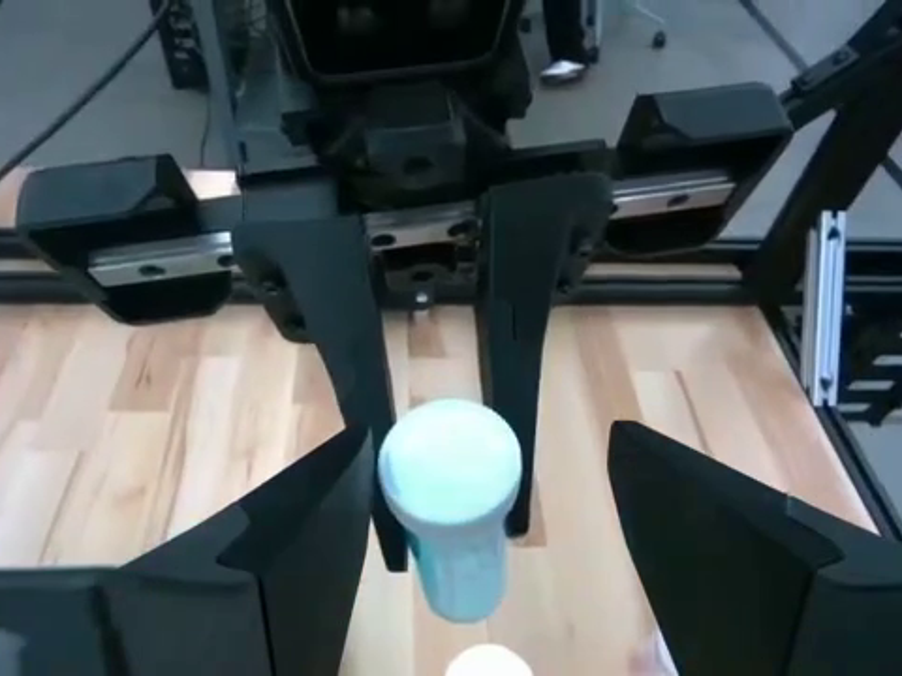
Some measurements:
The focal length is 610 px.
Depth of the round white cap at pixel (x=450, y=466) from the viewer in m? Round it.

0.11

